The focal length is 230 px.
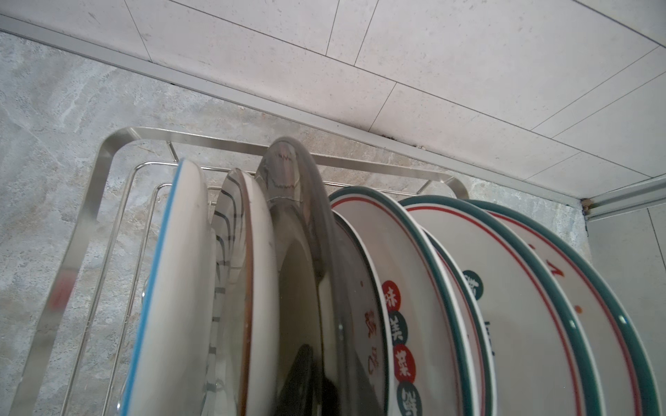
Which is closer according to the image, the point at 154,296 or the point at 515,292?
the point at 154,296

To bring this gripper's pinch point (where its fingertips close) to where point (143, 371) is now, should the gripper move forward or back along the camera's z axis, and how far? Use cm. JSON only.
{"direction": "back", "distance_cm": 3.5}

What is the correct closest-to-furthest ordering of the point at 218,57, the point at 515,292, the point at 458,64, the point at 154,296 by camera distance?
the point at 154,296, the point at 515,292, the point at 458,64, the point at 218,57

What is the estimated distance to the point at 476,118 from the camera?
0.333 metres

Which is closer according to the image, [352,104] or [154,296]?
[154,296]

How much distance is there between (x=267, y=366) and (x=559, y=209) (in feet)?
1.825

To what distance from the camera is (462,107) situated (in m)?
0.323

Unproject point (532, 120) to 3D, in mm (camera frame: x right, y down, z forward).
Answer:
(295, -134, 324)

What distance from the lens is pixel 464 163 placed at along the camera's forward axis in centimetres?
39.9

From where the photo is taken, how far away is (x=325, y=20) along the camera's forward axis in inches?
10.04

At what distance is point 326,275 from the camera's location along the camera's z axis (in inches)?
2.62

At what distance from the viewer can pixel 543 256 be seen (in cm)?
13.3

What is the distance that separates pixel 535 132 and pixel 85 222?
20.40 inches

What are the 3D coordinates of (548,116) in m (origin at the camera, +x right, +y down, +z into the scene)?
(0.306, -0.136, 0.314)

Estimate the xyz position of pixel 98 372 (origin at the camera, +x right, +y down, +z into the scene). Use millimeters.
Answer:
(-207, 129, 217)

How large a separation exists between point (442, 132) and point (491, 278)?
11.84 inches

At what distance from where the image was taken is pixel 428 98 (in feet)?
1.047

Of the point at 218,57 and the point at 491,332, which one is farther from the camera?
the point at 218,57

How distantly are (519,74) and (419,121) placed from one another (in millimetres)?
117

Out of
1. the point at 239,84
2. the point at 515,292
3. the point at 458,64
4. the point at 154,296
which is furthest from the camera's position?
the point at 239,84

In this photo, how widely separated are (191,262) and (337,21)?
28.6cm

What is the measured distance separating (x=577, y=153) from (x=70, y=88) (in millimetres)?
702

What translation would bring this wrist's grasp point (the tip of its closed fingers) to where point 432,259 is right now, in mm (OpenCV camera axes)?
(50, -36, 8)

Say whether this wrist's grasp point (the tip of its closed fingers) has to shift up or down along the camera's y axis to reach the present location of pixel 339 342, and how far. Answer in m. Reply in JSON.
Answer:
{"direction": "up", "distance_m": 0.023}

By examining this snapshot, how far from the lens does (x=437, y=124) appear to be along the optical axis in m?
0.355

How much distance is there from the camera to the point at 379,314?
113mm

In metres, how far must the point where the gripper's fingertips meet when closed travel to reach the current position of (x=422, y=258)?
0.062
